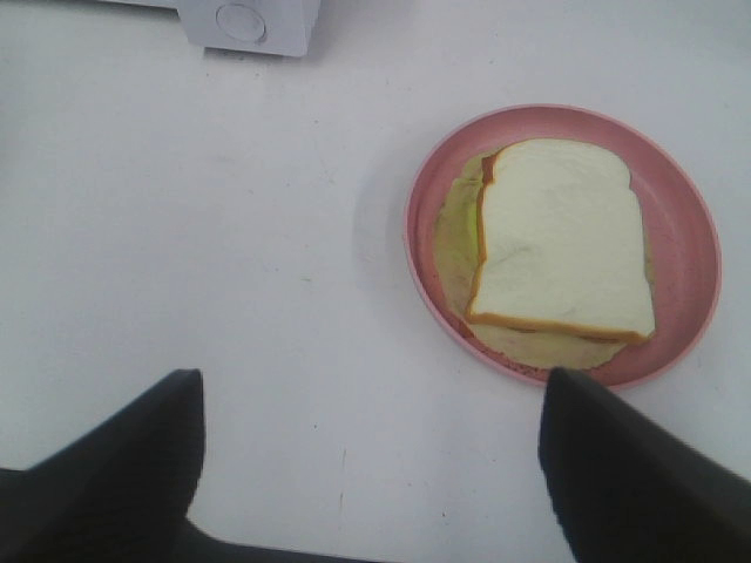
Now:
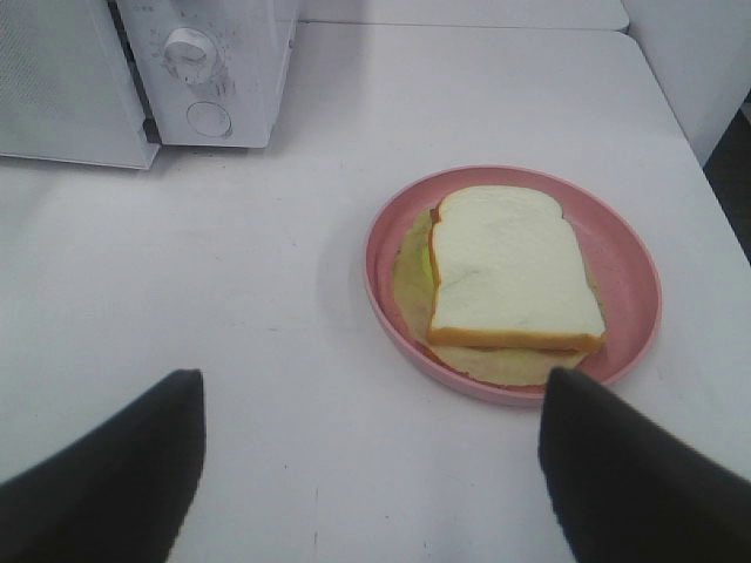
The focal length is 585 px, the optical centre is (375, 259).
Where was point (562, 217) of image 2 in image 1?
[629, 186]
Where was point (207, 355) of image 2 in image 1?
[237, 305]
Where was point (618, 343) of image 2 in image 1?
[664, 330]
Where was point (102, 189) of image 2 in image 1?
[125, 94]
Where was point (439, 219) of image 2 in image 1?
[492, 180]
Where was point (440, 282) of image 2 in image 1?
[486, 258]
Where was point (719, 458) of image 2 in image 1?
[741, 454]
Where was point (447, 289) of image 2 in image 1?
[493, 267]
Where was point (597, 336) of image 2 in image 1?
[645, 334]
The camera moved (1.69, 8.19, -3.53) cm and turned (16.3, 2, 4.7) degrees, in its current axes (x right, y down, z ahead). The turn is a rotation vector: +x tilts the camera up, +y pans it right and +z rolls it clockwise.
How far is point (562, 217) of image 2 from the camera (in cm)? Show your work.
Same point in image 1: (629, 186)
Lens distortion: small
Without the rotation = (629, 186) rotated by (-16.3, -2, -4.7) degrees = (605, 334)
Disparity in y = 334 − 217 = 117 px
Pixels from centre = 334 − 259 = 75 px
Depth = (focal length × move down − pixels from centre × move ahead) ÷ disparity = (585 × 8.19 − 75 × (-3.53)) ÷ 117 = (4791.15 − (-264.75)) ÷ 117 = 5055.9 ÷ 117 = 43.2 cm
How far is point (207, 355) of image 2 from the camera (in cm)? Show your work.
Same point in image 1: (237, 305)
Lens distortion: small
Without the rotation = (237, 305) rotated by (-16.3, -2, -4.7) degrees = (216, 496)
Disparity in y = 496 − 355 = 141 px
Pixels from centre = 496 − 259 = 237 px
Depth = (focal length × move down − pixels from centre × move ahead) ÷ disparity = (585 × 8.19 − 237 × (-3.53)) ÷ 141 = (4791.15 − (-836.61)) ÷ 141 = 5627.76 ÷ 141 = 39.9 cm
